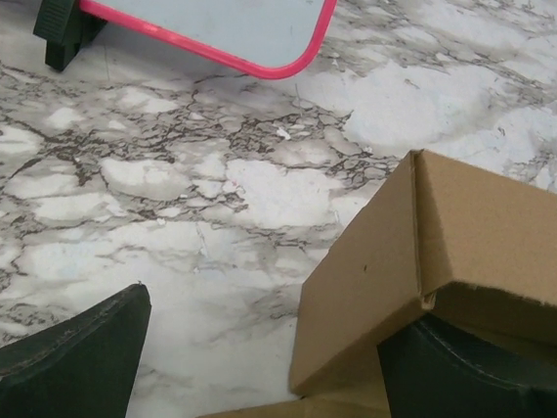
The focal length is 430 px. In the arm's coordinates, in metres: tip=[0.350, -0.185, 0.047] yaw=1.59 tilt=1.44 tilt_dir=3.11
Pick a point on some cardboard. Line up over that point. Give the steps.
Cardboard: at (549, 274)
Where the gripper would land: (233, 326)
Offset right in the image ≈ 0.060 m
Offset up in the image ≈ -0.014 m (as if seen from straight overhead; perspective puts the point's pixel above the landing spot)
Image right, in the arm's axes = (cos(yaw), sin(yaw)) = (cos(1.59), sin(1.59)) = (-0.019, 1.000)
Image up, in the arm's axes = (-sin(yaw), cos(yaw)) = (-1.000, -0.019)
Move = offset right × image right + offset up × image up = 0.060 × (-0.019, 1.000) + (-0.014) × (-1.000, -0.019) = (0.013, 0.060) m
Target = tip + move = (0.350, -0.185) + (0.013, 0.060) = (0.363, -0.125) m
Distance to move = √(0.013² + 0.060²) = 0.061 m
Lined up before moving (within 0.02 m)? 0.061 ≥ 0.02, so no
